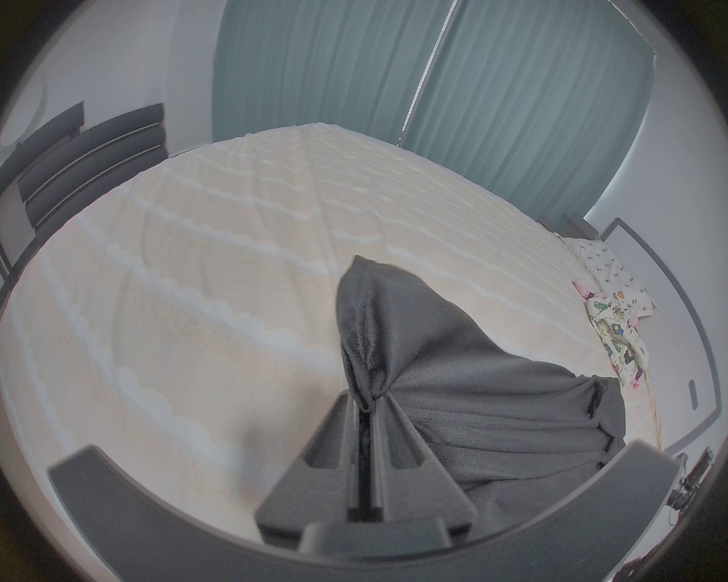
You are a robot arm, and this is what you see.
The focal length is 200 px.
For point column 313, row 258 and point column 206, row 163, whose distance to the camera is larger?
point column 206, row 163

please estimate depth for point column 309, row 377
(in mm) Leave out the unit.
114

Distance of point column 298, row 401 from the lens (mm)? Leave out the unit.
104

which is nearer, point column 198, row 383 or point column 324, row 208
point column 198, row 383

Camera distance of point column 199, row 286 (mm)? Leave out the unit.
125

